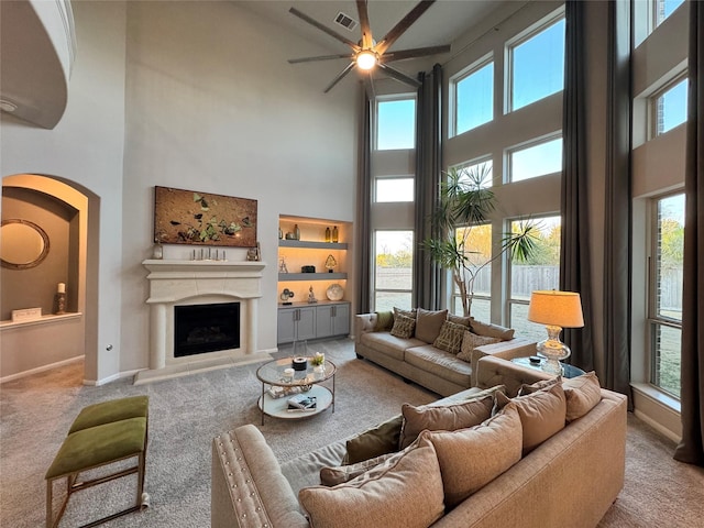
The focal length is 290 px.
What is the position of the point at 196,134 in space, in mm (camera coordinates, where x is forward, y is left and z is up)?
(4504, 2379, 1976)

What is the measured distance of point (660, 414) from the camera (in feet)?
9.08

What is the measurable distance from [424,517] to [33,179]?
5.82 m

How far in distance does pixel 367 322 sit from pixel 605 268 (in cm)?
306

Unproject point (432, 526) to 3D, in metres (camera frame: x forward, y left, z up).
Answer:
(0.94, -0.26, -0.84)

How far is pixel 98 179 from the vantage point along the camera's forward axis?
3.64m

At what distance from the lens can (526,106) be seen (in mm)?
4480

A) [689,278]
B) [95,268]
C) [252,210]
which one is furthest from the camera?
[252,210]

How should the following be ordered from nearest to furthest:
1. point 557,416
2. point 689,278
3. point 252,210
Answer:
point 557,416, point 689,278, point 252,210

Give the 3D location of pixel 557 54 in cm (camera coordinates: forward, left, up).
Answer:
(425, -296, 302)

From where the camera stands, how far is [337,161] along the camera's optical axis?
600 cm

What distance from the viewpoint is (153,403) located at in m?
3.22

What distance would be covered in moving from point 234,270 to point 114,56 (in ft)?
10.3

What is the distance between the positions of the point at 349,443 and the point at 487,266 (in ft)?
14.6

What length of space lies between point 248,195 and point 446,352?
3889 mm

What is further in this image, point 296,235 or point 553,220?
point 296,235

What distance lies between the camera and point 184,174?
440 cm

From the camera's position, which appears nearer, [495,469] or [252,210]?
[495,469]

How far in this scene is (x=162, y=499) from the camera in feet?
6.31

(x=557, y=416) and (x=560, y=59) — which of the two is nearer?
(x=557, y=416)

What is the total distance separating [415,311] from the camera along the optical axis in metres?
4.56

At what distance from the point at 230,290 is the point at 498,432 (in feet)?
14.1

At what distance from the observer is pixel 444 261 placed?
4.86 meters
